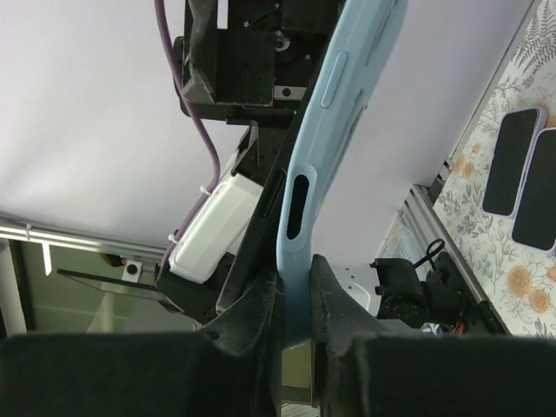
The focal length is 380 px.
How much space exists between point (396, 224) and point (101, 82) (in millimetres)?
662

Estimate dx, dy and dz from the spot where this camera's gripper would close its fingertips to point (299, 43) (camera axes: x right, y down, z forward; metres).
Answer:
(0.007, -0.138, 0.121)

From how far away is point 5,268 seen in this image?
2.834 metres

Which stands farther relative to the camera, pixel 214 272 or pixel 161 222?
pixel 161 222

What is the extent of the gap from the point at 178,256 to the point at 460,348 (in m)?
0.468

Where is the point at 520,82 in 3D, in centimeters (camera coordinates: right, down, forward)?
(35.4, -18.3, 52.5)

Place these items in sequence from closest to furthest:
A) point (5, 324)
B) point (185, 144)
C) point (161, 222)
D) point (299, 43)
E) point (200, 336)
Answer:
point (200, 336), point (299, 43), point (185, 144), point (161, 222), point (5, 324)

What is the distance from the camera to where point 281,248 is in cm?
11.7

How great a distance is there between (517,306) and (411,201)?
36.7cm

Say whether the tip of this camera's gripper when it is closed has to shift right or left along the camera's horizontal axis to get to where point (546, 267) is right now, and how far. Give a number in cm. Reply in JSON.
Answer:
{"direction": "right", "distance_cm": 31.0}

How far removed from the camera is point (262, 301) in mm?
92

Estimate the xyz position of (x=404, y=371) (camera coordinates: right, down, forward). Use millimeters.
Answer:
(11, 14, 31)

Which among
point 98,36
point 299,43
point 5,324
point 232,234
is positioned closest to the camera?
point 299,43

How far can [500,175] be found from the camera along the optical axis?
515 millimetres

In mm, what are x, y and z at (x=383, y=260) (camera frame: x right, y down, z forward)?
(160, 78, 559)

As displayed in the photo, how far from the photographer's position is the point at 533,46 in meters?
0.513

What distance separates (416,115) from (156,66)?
0.490m

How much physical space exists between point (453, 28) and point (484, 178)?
0.272 m

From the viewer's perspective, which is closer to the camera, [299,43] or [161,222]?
[299,43]

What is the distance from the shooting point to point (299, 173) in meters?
0.116

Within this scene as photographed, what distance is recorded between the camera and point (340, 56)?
11.0 cm

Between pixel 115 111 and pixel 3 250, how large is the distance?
104.24 inches

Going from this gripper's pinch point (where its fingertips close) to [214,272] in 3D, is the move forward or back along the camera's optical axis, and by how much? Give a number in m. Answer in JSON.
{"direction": "forward", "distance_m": 0.357}

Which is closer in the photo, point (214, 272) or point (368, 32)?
point (368, 32)

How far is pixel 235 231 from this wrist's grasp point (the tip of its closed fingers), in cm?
30.4

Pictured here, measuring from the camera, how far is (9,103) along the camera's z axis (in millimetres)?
717

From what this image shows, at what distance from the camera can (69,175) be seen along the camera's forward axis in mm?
800
